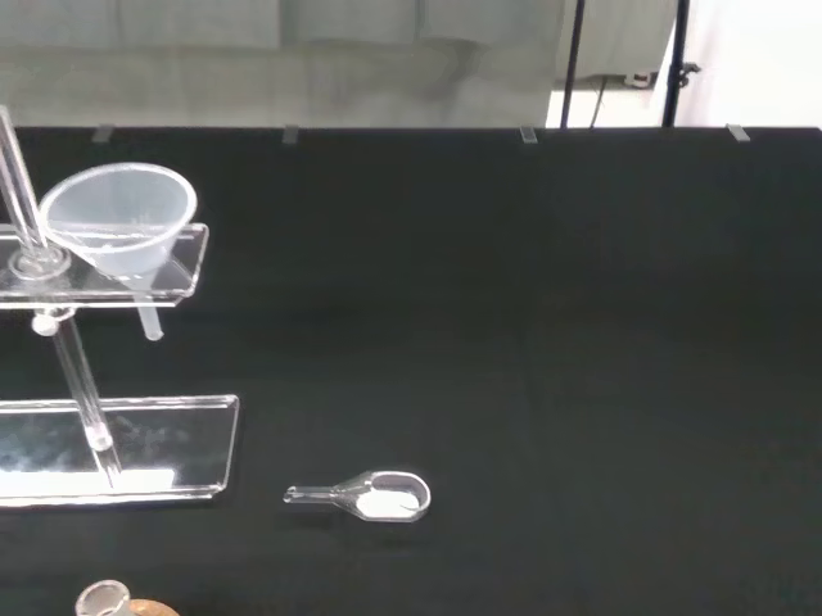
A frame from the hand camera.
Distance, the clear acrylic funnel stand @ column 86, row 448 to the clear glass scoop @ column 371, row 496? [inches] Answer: About 8.9 inches
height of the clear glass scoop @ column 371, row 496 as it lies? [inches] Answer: About 0.6 inches
